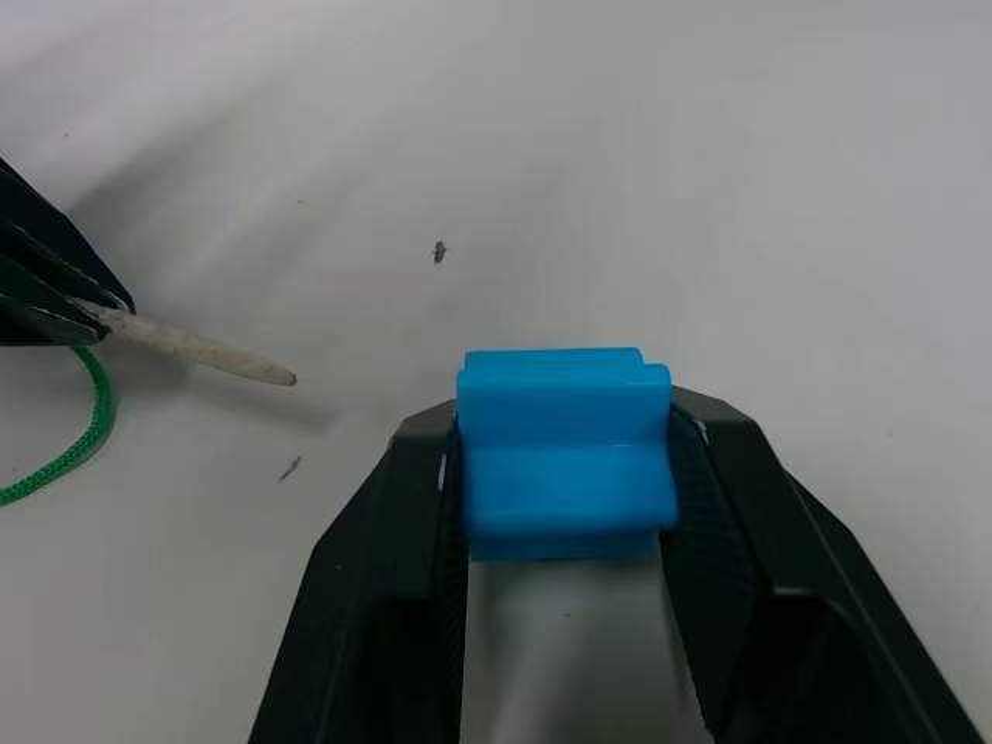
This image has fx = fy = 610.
the block distance to camera (inches) = 3.3
the block real width (inches) = 1.1
